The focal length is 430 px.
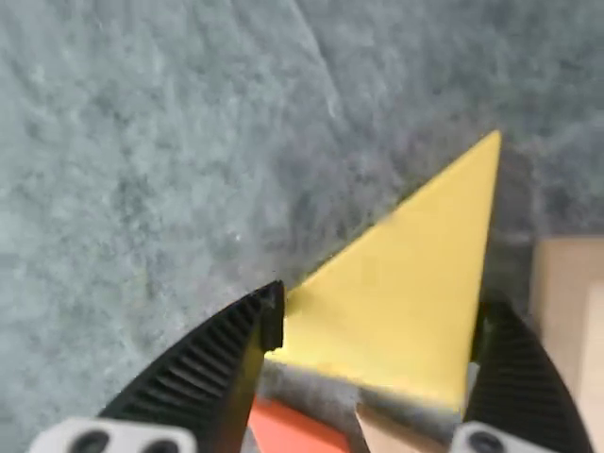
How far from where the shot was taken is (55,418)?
0.524 feet

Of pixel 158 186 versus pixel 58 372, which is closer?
pixel 158 186

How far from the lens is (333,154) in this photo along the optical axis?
4.42 inches

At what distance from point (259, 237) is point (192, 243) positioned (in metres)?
0.021

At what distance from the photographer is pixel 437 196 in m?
0.106

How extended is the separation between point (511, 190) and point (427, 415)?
0.235 feet

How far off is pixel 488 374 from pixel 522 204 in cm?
4.4

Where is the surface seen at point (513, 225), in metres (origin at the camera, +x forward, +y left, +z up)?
(0.109, -0.055, -0.001)

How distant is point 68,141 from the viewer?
12.7cm

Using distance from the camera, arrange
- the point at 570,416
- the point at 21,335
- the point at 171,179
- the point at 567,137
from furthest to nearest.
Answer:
the point at 21,335 → the point at 171,179 → the point at 567,137 → the point at 570,416

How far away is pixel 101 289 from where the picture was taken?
13.9 cm

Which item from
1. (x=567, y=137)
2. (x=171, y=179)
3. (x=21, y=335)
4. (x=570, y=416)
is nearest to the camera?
(x=570, y=416)

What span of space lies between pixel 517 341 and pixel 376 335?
34mm

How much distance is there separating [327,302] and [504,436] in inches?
2.08

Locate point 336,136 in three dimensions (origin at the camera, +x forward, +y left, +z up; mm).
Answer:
(111, -10, 22)

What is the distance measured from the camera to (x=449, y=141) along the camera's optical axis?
0.106 meters

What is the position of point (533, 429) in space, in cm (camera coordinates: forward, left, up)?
(7.6, -4.2, -3.7)

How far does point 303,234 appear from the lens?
120 millimetres

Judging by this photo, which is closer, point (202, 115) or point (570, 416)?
point (570, 416)

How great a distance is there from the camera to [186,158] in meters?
0.121

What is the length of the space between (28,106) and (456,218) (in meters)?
0.124

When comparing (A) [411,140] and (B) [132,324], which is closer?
(A) [411,140]

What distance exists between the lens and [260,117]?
0.113 meters
